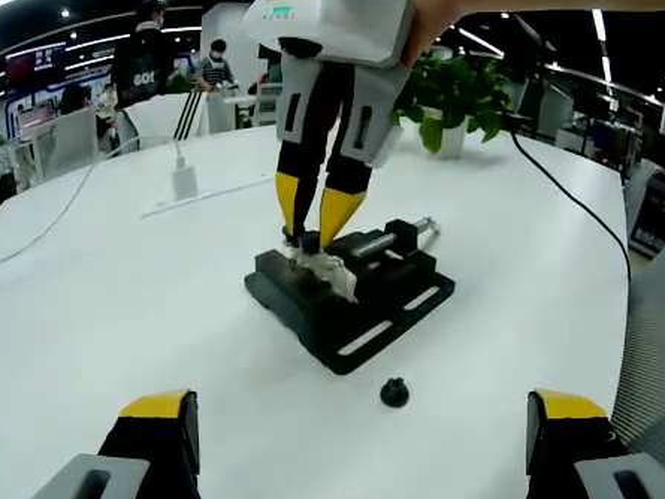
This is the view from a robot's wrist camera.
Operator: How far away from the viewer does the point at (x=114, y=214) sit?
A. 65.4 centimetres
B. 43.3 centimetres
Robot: B
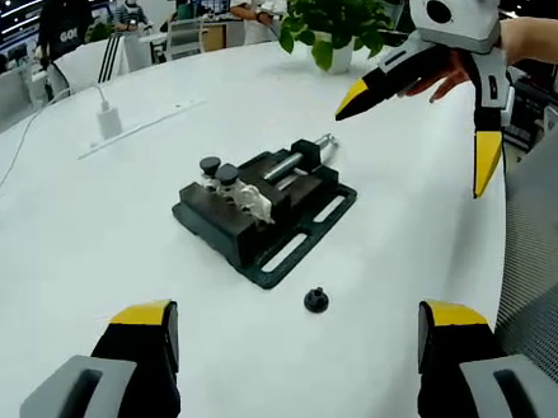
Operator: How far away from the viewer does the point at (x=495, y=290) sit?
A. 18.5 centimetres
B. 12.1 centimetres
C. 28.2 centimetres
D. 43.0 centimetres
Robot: A
